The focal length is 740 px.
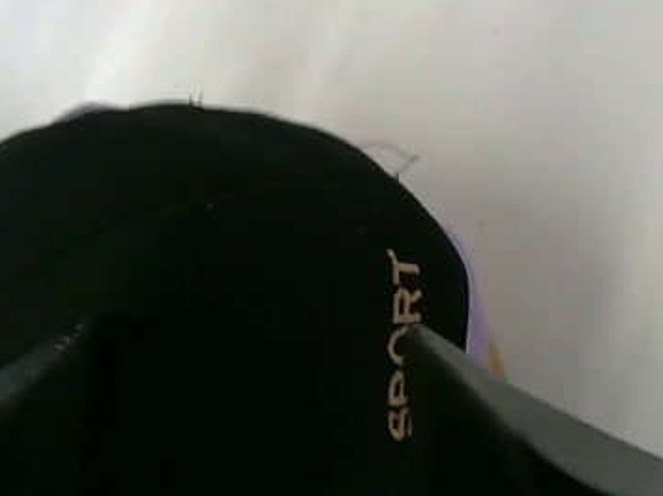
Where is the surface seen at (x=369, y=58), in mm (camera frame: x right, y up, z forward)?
(21, 107, 418)

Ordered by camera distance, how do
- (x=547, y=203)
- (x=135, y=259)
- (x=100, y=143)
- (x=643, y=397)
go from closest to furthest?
1. (x=135, y=259)
2. (x=100, y=143)
3. (x=643, y=397)
4. (x=547, y=203)

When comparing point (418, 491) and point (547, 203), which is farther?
point (547, 203)

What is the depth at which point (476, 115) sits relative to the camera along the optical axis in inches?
15.07

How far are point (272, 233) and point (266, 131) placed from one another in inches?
1.49

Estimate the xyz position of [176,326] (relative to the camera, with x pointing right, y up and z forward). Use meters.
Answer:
(-0.034, -0.017, 0.156)

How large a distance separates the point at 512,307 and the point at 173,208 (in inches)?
8.80

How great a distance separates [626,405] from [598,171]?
0.11 m

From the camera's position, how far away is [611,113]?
1.166 feet

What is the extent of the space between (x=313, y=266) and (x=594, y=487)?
0.10 m

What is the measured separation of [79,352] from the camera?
136 millimetres

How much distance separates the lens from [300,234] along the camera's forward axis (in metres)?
0.17

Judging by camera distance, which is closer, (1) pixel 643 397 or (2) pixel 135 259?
(2) pixel 135 259

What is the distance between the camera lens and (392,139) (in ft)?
1.31

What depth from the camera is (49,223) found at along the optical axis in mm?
160

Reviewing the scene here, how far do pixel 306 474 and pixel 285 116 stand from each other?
0.961ft

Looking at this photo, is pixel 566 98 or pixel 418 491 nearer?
pixel 418 491

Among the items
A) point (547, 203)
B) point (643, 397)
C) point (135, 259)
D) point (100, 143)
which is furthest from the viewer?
point (547, 203)

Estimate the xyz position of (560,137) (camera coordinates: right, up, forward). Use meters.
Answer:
(0.109, 0.053, 0.362)

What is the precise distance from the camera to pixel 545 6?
0.38 metres

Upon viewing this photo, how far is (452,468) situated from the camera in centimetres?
12.0

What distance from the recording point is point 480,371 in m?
0.12

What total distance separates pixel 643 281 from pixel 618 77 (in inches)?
3.90
